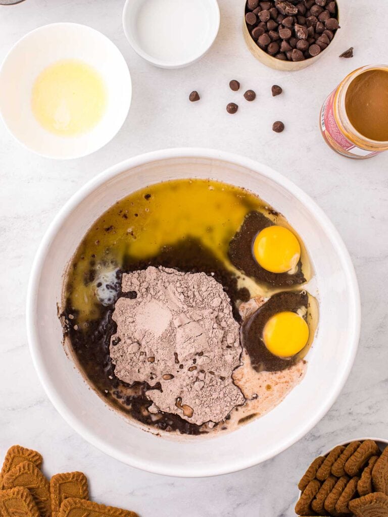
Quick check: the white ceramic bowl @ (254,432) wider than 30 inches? No.
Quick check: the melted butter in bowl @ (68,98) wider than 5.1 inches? No.
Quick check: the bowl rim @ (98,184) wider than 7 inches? Yes.
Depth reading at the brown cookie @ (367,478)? Roughly 21.4 inches.
